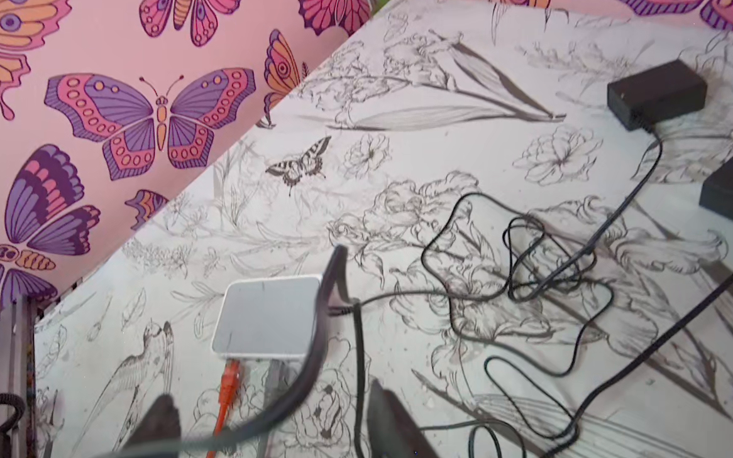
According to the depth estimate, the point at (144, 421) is 80 mm from the camera.
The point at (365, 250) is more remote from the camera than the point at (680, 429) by 126 mm.
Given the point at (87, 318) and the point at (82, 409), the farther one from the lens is the point at (87, 318).
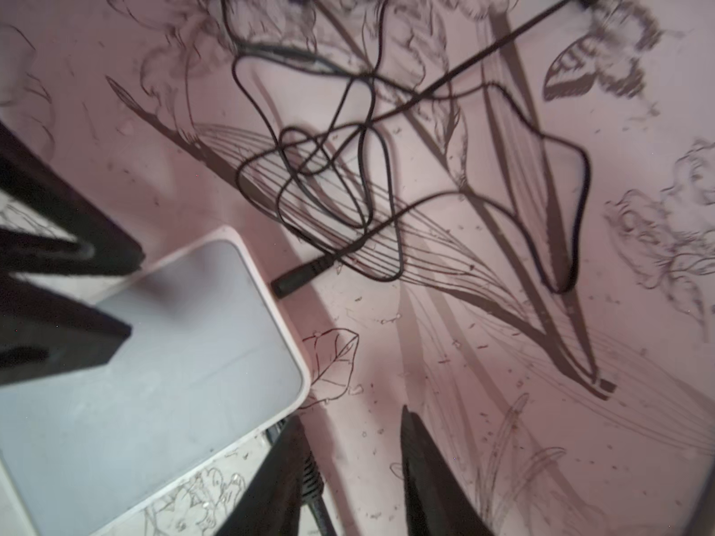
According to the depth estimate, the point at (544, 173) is 155 mm from the camera.
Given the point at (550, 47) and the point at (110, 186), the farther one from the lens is the point at (550, 47).
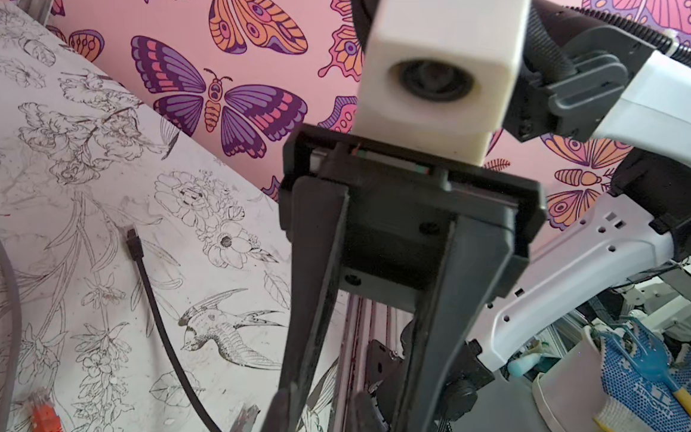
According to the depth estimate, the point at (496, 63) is 80 mm from the camera.
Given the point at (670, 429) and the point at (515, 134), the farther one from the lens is the point at (670, 429).
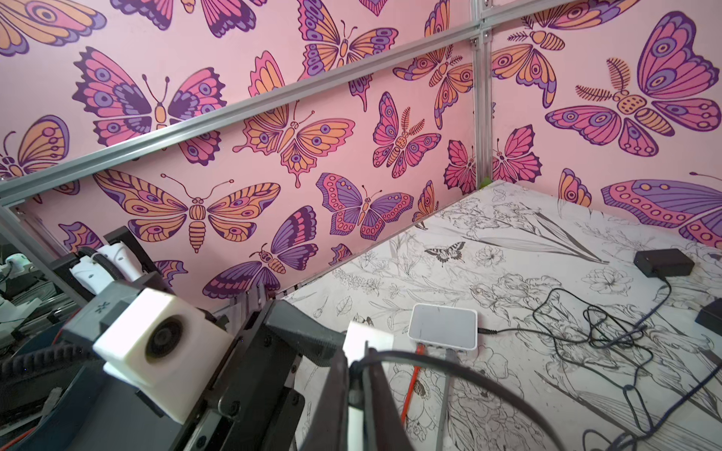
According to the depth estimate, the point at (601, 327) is 362 mm from the camera.
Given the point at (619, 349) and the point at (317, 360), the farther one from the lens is the point at (619, 349).
